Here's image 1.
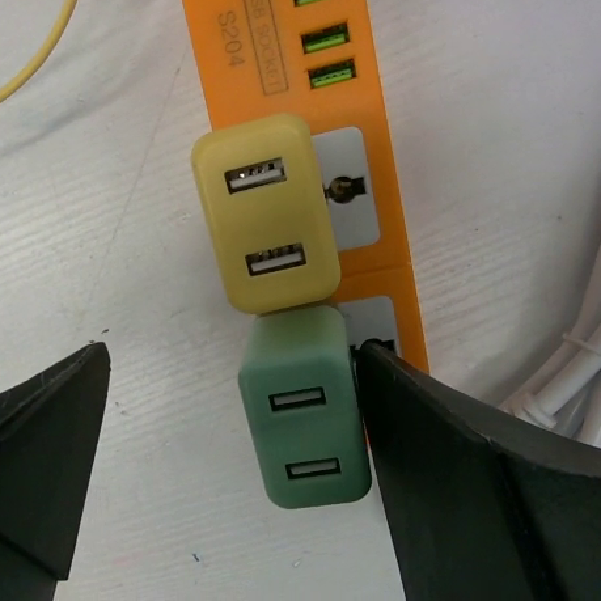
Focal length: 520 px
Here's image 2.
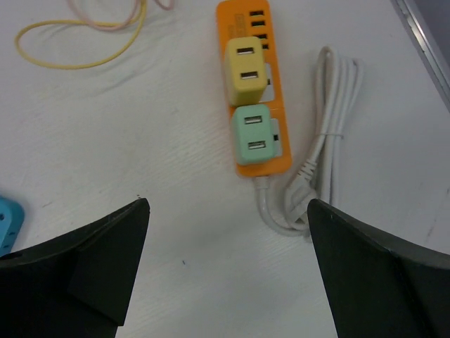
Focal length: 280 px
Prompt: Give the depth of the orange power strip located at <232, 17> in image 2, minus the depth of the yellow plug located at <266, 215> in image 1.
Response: 139 millimeters

